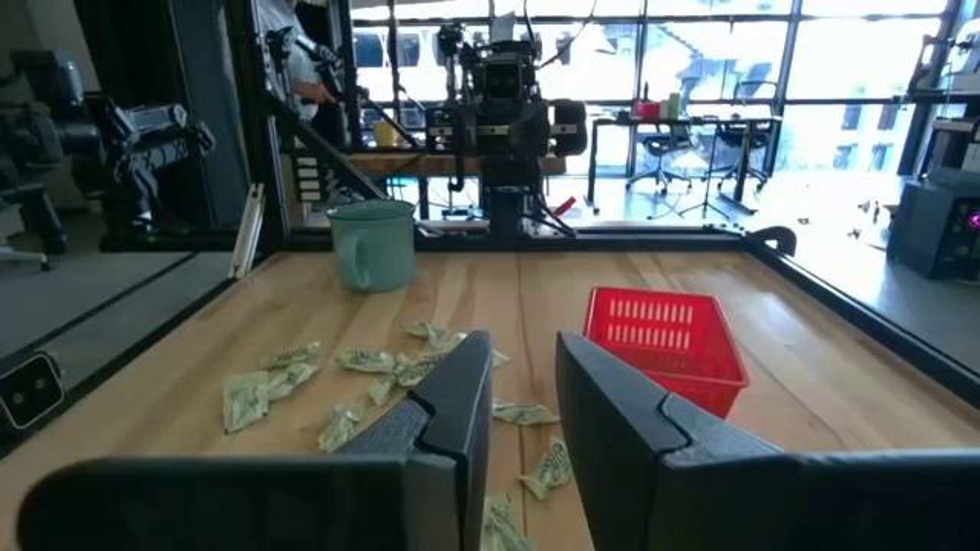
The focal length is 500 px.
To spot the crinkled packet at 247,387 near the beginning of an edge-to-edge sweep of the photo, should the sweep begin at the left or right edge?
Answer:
left
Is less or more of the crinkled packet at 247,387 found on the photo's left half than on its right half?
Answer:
more
